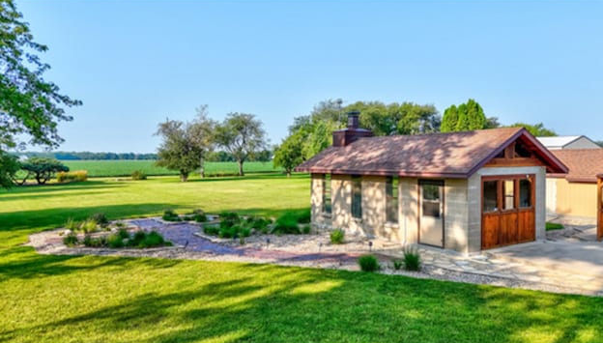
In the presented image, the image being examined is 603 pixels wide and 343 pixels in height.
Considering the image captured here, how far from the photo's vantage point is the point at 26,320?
600cm

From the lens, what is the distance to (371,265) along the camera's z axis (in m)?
8.71

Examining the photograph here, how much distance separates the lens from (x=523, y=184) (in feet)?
39.1

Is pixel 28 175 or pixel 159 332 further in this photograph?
pixel 28 175

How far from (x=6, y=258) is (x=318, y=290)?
29.4ft

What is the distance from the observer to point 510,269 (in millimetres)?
8950

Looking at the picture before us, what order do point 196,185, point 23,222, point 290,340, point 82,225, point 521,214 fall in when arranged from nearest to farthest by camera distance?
point 290,340
point 521,214
point 82,225
point 23,222
point 196,185

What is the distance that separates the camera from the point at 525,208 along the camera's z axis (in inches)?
464

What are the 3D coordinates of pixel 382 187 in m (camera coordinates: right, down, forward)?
(2.76, 0.56, 12.89)

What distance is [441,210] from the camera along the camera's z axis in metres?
10.9

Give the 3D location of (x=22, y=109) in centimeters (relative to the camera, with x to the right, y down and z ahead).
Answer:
(-729, -162, 988)

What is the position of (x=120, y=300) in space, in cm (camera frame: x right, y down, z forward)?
(-330, 236, 688)

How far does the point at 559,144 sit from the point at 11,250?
119 feet

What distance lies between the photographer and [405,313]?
20.1 ft

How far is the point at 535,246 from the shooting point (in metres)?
11.2

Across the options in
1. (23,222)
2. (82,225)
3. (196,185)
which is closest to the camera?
(82,225)

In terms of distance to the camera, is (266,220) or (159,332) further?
(266,220)

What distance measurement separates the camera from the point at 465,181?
1030 cm

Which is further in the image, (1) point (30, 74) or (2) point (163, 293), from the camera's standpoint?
(1) point (30, 74)

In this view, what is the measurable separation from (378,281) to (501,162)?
5851 mm

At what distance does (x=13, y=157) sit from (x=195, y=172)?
41198 millimetres

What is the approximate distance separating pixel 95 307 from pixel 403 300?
539 cm

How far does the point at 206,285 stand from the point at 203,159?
4746 centimetres
